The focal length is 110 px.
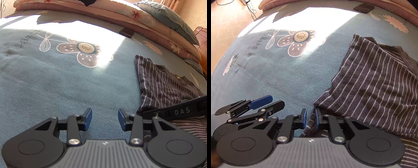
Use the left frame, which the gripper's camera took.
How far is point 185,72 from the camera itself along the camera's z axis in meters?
0.559

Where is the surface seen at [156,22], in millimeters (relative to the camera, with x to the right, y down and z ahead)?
(401, -471, 637)

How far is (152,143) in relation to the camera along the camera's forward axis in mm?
53

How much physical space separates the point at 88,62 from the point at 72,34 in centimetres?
17.1

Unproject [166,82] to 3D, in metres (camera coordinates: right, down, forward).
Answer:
(0.233, -0.007, 0.341)

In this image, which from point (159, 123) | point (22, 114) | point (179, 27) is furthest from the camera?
point (179, 27)

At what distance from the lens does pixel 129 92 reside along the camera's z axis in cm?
24.6

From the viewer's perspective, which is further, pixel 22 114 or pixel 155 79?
pixel 155 79

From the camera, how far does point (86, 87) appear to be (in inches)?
8.54

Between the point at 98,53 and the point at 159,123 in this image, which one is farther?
the point at 98,53

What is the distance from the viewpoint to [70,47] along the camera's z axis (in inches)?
11.76

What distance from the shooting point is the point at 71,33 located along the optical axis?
362mm

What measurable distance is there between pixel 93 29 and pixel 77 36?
0.452 feet

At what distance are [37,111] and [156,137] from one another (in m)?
0.173

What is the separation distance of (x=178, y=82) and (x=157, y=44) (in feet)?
1.486

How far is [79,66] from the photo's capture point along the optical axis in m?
0.254

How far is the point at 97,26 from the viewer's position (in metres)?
0.507

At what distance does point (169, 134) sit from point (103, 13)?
0.776m

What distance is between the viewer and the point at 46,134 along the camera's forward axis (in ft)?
0.201

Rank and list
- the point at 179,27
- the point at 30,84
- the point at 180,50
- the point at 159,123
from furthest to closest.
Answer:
the point at 180,50 → the point at 179,27 → the point at 30,84 → the point at 159,123

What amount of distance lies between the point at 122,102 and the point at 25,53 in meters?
0.279

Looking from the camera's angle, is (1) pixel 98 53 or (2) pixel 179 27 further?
(2) pixel 179 27

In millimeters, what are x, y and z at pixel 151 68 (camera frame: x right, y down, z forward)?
(165, -55, 340)
